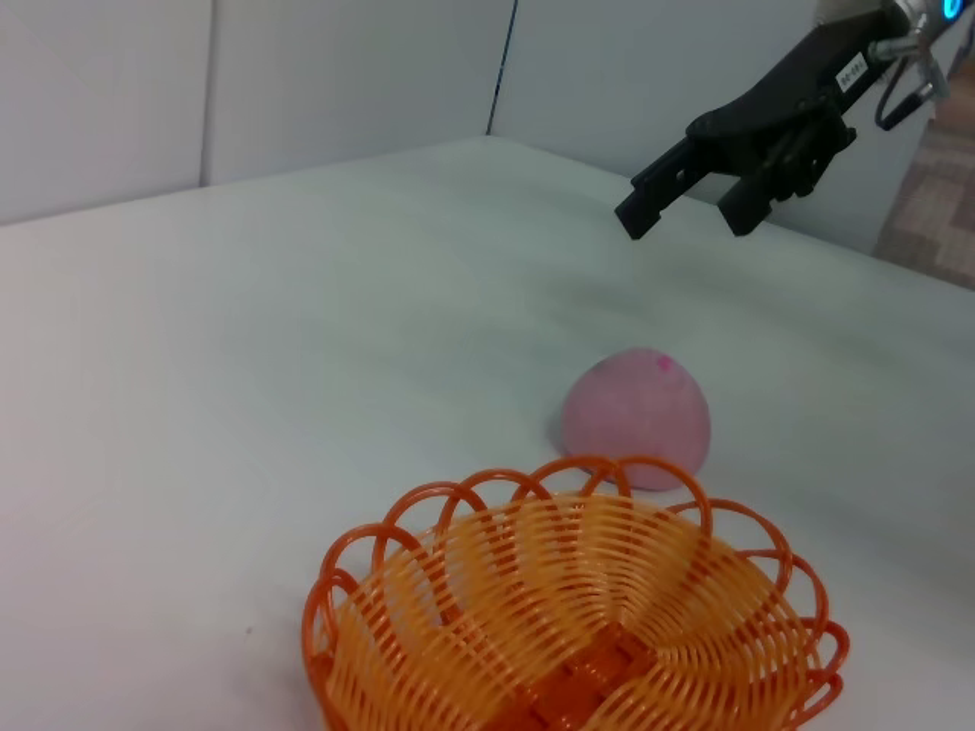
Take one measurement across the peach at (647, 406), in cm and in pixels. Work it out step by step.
True span ≈ 5.7 cm
Opposite edges: (566, 396), (709, 415)
Span in the image = √((709 − 566)² + (415 − 396)²) = 144 px
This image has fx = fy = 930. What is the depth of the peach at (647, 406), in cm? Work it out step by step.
Distance from the camera = focal length × true span / span in the image = 930 × 5.7 / 144 = 36.8 cm
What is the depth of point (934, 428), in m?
0.489
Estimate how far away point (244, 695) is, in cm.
24.9
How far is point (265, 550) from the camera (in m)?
0.302
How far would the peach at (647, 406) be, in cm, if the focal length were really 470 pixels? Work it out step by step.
Distance from the camera = focal length × true span / span in the image = 470 × 5.7 / 144 = 18.6 cm
